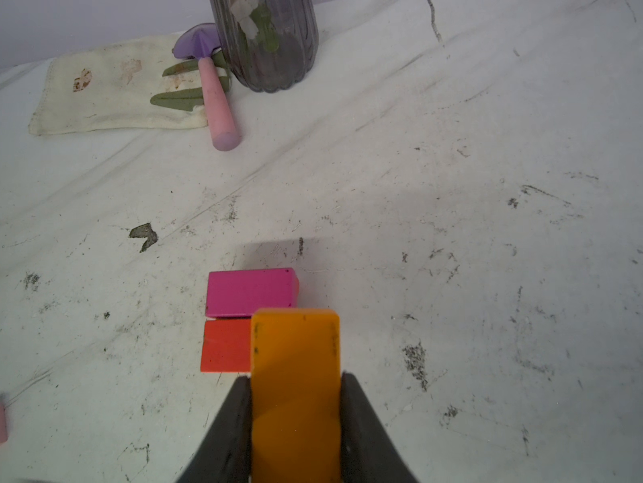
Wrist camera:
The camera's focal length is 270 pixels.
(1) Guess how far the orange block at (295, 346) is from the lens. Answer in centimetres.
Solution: about 8.9 centimetres
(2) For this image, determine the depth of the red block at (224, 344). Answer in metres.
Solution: about 0.170 metres
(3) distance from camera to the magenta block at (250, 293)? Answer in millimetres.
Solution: about 179 millimetres
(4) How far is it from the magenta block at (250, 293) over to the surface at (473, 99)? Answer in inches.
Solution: about 10.3 inches
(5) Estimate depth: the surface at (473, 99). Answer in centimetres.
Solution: about 26.7 centimetres
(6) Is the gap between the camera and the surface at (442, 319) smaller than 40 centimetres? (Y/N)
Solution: Y
